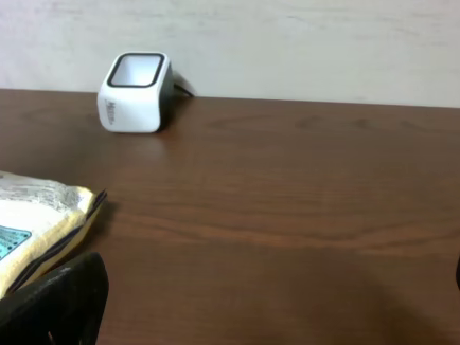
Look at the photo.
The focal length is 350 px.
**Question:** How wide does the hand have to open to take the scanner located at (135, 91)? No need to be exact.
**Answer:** approx. 11 cm

